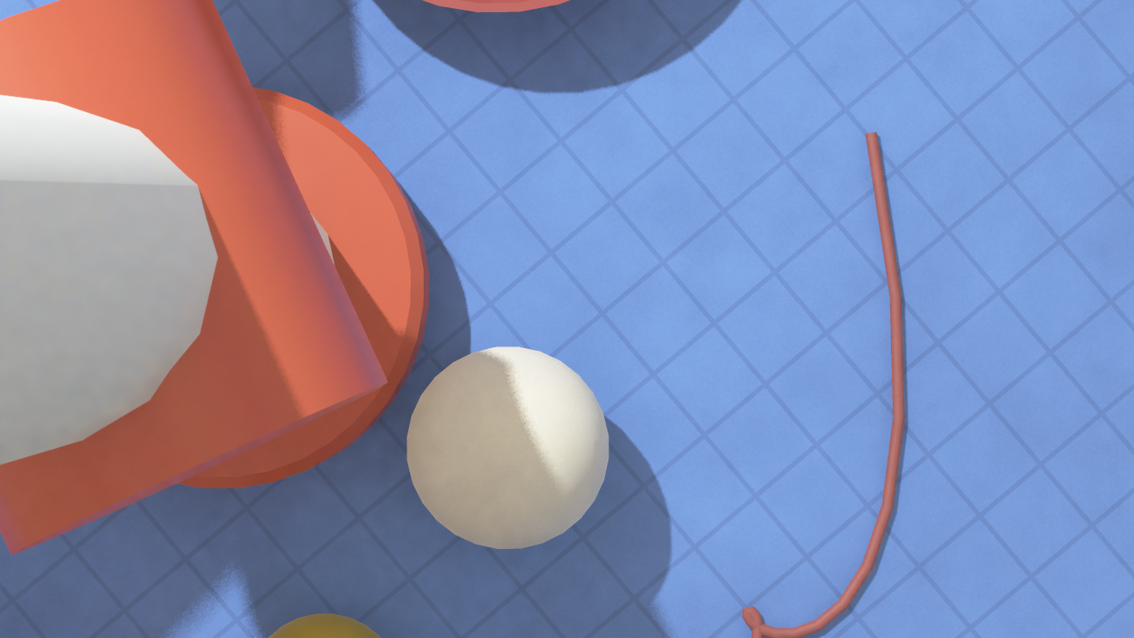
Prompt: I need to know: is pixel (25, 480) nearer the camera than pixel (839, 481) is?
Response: yes

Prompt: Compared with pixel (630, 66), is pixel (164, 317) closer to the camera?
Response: yes

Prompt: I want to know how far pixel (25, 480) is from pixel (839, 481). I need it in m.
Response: 0.324 m

